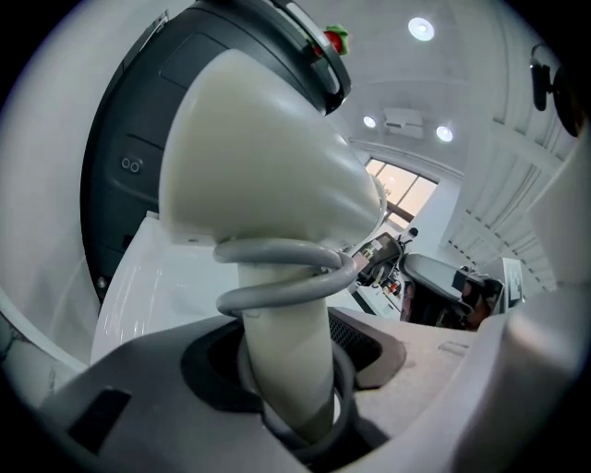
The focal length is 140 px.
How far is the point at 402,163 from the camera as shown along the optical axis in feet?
14.833

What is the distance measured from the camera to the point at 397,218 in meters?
4.369

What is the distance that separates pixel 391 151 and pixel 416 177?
1462 millimetres

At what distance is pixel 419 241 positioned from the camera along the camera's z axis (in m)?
3.343

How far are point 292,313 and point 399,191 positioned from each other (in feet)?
20.782

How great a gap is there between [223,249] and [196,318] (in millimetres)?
170

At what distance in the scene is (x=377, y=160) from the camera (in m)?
5.555

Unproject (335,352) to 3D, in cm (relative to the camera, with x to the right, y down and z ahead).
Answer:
(2.2, 6.3, 6.2)

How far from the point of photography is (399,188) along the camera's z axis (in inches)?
180.74

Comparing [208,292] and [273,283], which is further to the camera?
[208,292]

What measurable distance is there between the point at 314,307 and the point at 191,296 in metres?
0.188

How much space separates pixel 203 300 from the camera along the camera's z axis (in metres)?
0.162

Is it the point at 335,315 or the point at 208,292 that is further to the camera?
the point at 208,292

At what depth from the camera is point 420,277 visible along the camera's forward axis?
0.120 m

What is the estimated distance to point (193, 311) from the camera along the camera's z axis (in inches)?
5.84

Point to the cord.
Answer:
(277, 294)

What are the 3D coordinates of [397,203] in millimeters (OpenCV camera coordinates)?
(3884, -1265, 4533)

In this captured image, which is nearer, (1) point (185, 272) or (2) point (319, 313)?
(2) point (319, 313)
